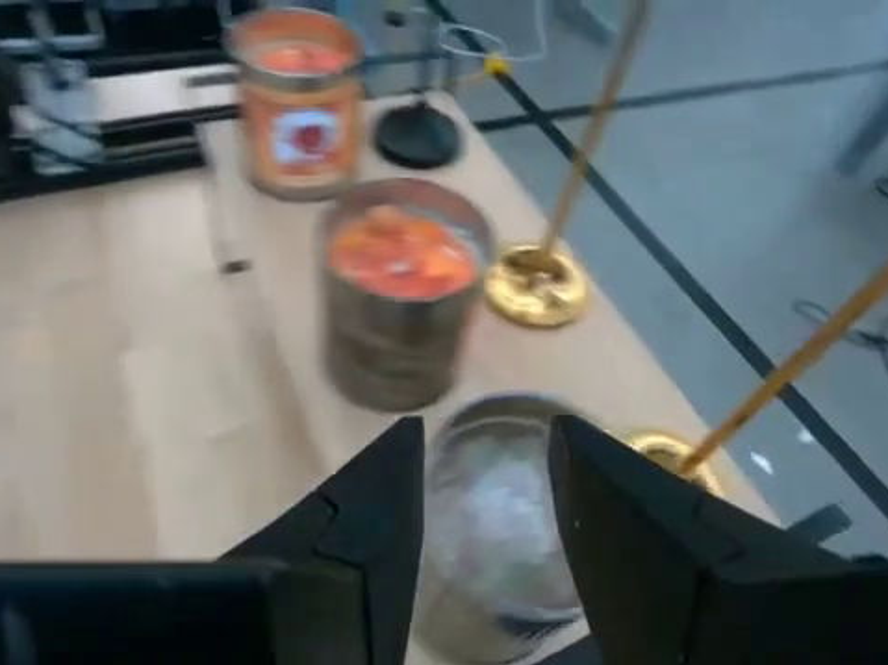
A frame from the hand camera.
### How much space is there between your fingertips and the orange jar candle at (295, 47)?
Approximately 0.316 m.

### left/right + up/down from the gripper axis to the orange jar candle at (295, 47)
Left 0.088 m, up 0.092 m.

